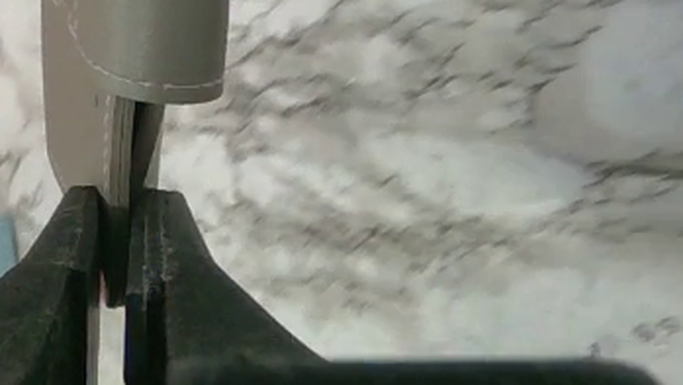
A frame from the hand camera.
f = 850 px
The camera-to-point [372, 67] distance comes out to 0.29 m.
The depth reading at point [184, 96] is 0.12 m.
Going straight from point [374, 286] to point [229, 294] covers 0.22 m.
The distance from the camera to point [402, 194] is 0.30 m.
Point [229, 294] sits 0.09 m from the camera.
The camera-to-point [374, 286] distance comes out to 0.31 m.
